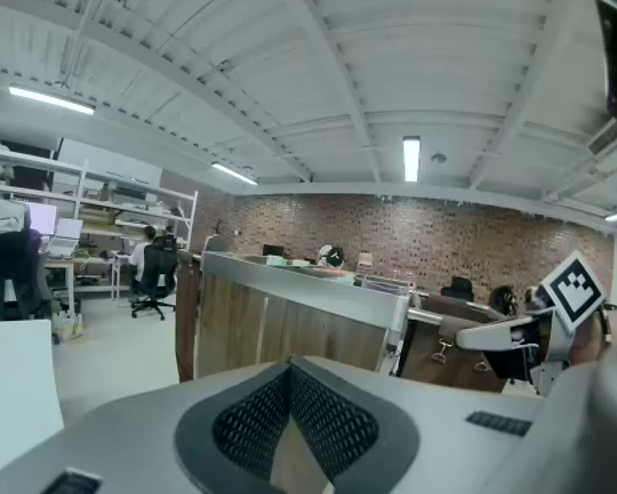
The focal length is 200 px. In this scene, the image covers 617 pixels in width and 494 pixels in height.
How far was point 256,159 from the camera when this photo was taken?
12.651 feet

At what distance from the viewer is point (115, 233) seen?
215.7 centimetres

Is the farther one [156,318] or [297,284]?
[156,318]

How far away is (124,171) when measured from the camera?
13.000ft

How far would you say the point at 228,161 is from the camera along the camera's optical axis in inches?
159.90

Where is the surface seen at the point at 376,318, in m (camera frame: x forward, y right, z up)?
(0.432, 0.155, -0.160)

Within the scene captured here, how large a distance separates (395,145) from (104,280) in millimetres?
5001

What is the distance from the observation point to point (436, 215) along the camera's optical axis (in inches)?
129.50

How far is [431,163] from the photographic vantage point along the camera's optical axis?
2.998 metres

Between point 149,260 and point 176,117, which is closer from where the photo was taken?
point 149,260

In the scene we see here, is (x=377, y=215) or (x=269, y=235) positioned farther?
(x=269, y=235)

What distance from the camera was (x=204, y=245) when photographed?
16.610ft

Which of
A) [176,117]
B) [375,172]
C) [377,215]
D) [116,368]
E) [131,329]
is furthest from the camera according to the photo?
[377,215]

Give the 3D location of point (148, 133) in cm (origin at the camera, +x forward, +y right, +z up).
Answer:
(249.3, -254.1, 192.2)

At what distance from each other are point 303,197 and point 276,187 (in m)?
0.744

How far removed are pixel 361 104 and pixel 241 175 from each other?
2.522 metres

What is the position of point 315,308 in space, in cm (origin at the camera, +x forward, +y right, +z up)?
(50.8, 1.9, -15.8)

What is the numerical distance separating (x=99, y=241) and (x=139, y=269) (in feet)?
4.054

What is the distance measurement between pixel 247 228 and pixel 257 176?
1.342 m

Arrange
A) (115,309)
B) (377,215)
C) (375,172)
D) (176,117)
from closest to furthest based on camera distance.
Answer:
1. (115,309)
2. (176,117)
3. (375,172)
4. (377,215)

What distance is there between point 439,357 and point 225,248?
5.430 m

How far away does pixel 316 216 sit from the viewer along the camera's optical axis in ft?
13.815

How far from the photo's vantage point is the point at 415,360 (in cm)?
42.6
